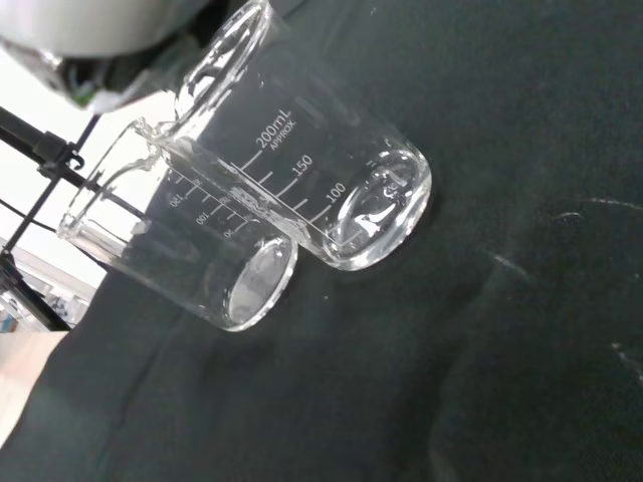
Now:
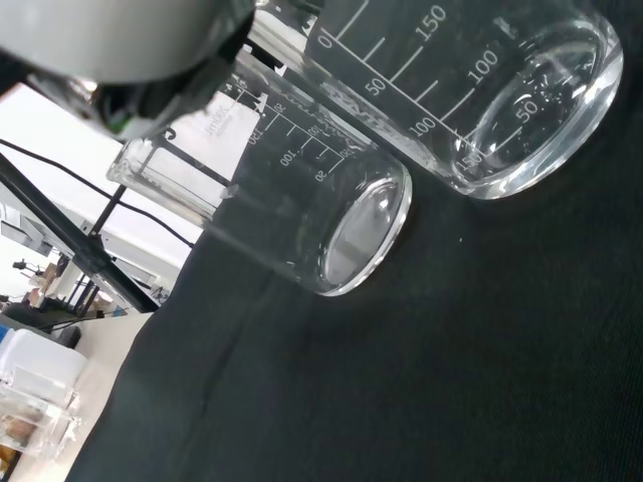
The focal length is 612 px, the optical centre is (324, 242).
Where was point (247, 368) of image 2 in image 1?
[162, 386]
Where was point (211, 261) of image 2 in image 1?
[127, 288]
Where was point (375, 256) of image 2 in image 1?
[267, 302]
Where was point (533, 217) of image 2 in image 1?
[371, 287]
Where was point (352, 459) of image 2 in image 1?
[243, 456]
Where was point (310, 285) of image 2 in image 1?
[217, 322]
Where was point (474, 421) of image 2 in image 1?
[323, 426]
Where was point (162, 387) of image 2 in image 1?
[80, 401]
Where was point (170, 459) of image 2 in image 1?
[91, 464]
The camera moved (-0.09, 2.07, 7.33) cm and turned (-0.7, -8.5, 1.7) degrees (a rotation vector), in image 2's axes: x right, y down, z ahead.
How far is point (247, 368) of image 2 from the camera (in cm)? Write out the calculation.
In image 1: (162, 386)
Lens distortion: small
With the camera's turn undone = (162, 386) rotated by (0.7, 8.5, -1.7) degrees = (261, 378)
Parallax in x = 261 - 247 = 14 px
Pixels from centre = 261 - 324 = -63 px
Depth = (focal length * move right - pixels from centre * move ahead) / parallax = (612 * (-0.09) - (-63) * 7.33) / 14 = (-55.08 - (-461.79)) / 14 = 406.71 / 14 = 29.1 cm
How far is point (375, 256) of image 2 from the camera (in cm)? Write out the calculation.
In image 1: (267, 302)
Lens distortion: small
With the camera's turn undone = (267, 302) rotated by (0.7, 8.5, -1.7) degrees = (360, 295)
Parallax in y = 295 - 256 = 39 px
Pixels from centre = 295 - 242 = 53 px
Depth = (focal length * move down - pixels from centre * move ahead) / parallax = (612 * 2.07 - 53 * 7.33) / 39 = (1266.84 - 388.49) / 39 = 878.35 / 39 = 22.5 cm
